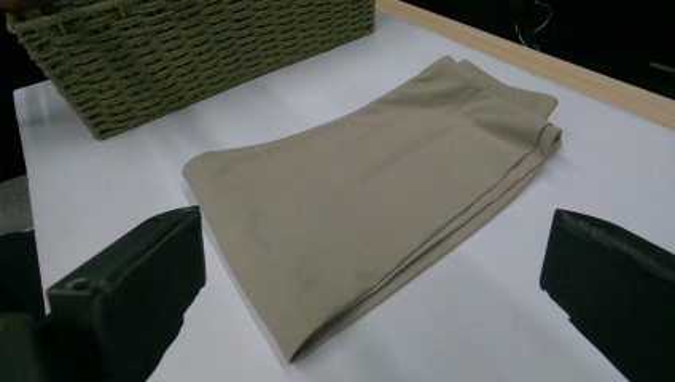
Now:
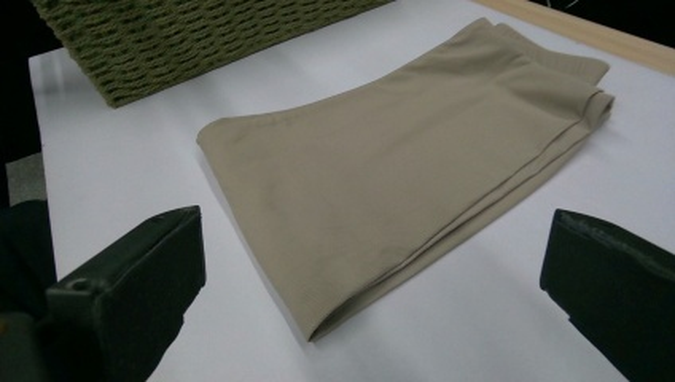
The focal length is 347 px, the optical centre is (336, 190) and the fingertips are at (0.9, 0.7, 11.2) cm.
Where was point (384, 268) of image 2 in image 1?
[358, 292]
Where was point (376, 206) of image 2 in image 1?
[352, 233]
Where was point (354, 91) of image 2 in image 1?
[330, 123]
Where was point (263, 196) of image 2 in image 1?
[246, 226]
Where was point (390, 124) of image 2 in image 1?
[365, 155]
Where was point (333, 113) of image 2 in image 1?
[312, 145]
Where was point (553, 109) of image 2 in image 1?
[510, 139]
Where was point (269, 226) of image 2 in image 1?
[252, 255]
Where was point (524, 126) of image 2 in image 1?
[486, 155]
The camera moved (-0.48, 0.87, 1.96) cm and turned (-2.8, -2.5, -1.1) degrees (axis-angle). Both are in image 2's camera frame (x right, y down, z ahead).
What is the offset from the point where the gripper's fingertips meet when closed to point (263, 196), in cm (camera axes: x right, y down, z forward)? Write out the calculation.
Match in image 1: (246, 226)
Lens distortion: small, but the point shifts too little to triangulate reliably
Estimated depth ≈ 24.7 cm
Right of the camera = (x − centre x) × depth / focal length = (263 − 336) × 24.7 / 347 = -5.2 cm
Down from the camera = (y − centre y) × depth / focal length = (196 − 190) × 24.7 / 347 = 0.4 cm
Offset = (right, down, depth) − fingertips = (-5.2, 0.4, 24.7) − (0.9, 0.7, 11.2) = (-6.1, -0.3, 13.5) cm
Between the fingers? no
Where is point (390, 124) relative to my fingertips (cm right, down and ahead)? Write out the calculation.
Match in image 1: (365, 155)
Lens distortion: small
With the camera's turn undone = (365, 155) rotated by (2.8, 2.5, 1.1) degrees = (381, 138)
Parallax in y = 138 − 124 = 14 px
Pixels from centre = 138 − 190 = -52 px
Depth = (focal length × move down − pixels from centre × move ahead) / parallax = (347 × 0.87 − (-52) × 1.96) / 14 = (301.89 − (-101.92)) / 14 = 403.81 / 14 = 28.8 cm
Right of the camera = (x − centre x) × depth / focal length = (390 − 336) × 28.8 / 347 = 4.5 cm
Down from the camera = (y − centre y) × depth / focal length = (124 − 190) × 28.8 / 347 = -5.5 cm
Offset = (right, down, depth) − fingertips = (4.5, -5.5, 28.8) − (0.9, 0.7, 11.2) = (3.6, -6.2, 17.6) cm
Between the fingers? no
